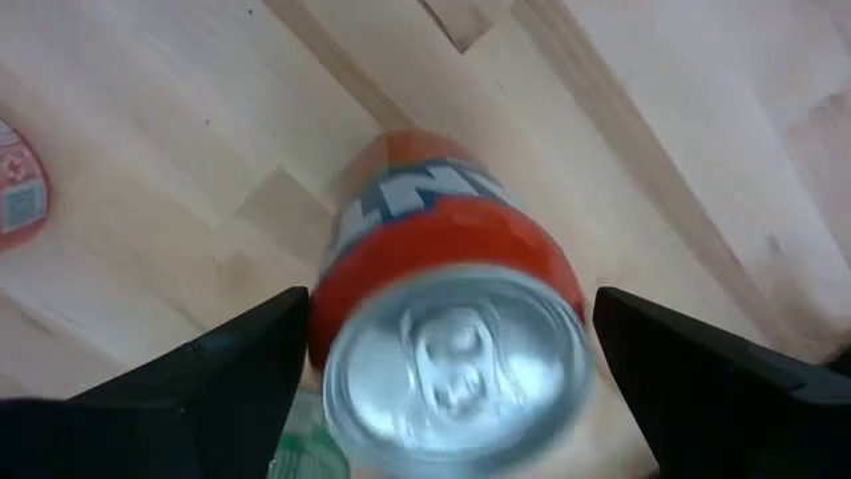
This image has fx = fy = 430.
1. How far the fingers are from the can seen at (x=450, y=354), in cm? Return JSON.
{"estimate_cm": 2.8}
